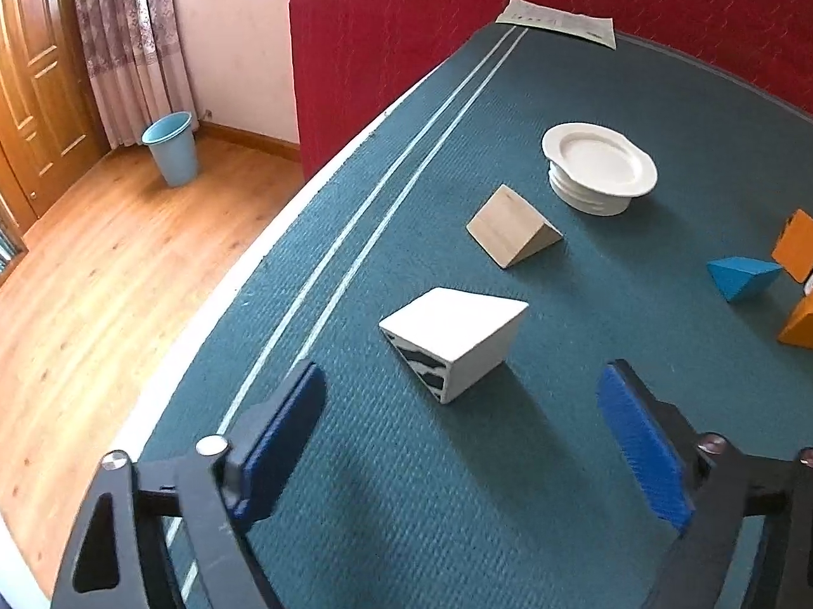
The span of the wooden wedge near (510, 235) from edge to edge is 0.03 m.
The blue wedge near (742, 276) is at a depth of 0.15 m.
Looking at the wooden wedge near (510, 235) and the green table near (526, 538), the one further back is the wooden wedge.
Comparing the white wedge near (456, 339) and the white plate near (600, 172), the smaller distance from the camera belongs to the white wedge.
